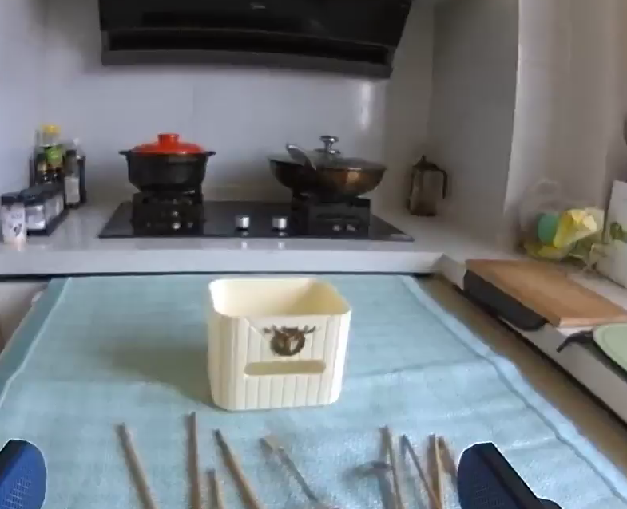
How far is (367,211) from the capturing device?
4.289 ft

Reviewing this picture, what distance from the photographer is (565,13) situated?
3.689 ft

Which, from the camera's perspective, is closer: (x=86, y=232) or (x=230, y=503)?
(x=230, y=503)

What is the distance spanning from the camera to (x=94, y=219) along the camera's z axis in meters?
1.182

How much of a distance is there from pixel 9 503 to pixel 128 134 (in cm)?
148.6

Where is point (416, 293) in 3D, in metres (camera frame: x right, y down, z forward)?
(0.216, 0.078, 1.016)

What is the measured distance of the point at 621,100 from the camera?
3.441 ft

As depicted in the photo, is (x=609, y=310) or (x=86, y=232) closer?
(x=609, y=310)

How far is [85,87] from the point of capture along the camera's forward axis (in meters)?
1.332

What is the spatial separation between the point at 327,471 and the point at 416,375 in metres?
0.258

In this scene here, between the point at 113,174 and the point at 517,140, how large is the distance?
1174mm

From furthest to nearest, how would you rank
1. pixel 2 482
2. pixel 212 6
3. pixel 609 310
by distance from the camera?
1. pixel 212 6
2. pixel 609 310
3. pixel 2 482

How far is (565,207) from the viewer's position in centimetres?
113.8

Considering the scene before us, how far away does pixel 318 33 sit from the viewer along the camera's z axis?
133.5 cm

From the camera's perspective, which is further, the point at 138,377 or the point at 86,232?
the point at 86,232

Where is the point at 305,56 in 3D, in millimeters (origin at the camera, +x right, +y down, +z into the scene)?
(-11, -590, 1388)

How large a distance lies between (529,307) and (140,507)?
2.275 ft

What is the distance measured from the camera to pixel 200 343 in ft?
2.354

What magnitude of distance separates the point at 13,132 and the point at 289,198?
866 mm

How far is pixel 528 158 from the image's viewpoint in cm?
121.4

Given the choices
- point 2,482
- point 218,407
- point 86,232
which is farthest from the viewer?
point 86,232

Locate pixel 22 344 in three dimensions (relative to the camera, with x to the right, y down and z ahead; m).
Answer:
(-0.441, 0.131, 0.650)

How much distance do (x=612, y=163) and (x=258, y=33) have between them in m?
1.010
